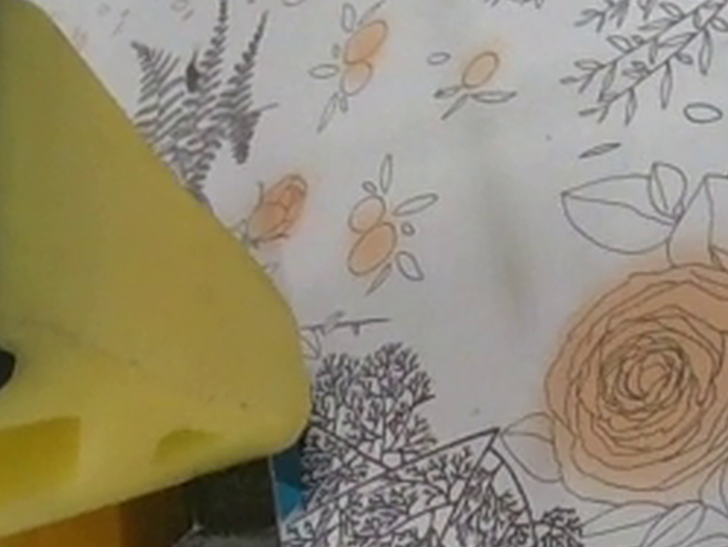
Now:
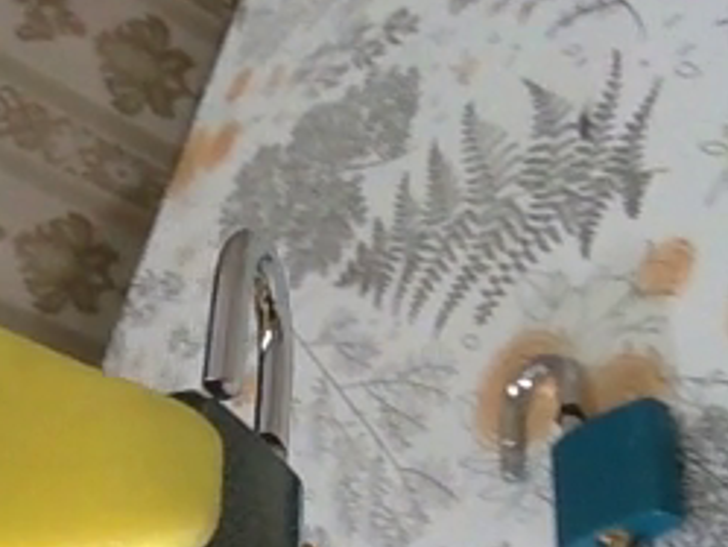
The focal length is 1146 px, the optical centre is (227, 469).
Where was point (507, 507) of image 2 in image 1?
hidden
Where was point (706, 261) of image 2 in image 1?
[319, 194]
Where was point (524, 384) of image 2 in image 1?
hidden
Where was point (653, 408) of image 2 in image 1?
hidden
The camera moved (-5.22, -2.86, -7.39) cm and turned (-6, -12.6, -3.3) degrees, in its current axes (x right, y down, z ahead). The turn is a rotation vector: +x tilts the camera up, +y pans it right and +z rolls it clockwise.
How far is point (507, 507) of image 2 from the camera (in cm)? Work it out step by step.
Match in image 1: hidden, so can't triangulate
Estimated depth ≈ 35.0 cm
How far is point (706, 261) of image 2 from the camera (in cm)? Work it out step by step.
Match in image 1: (319, 194)
Lens distortion: small
Without the rotation = (319, 194) rotated by (6, 12.6, 3.3) degrees = (610, 61)
Disparity in y = 61 - 261 = -200 px
Pixels from centre = 61 - 469 = -408 px
Depth = (focal length × move down - pixels from centre × move ahead) / disparity = (1146 × (-2.86) - (-408) × (-7.39)) / (-200) = (-3277.56 - 3015.12) / (-200) = -6292.68 / (-200) = 31.5 cm
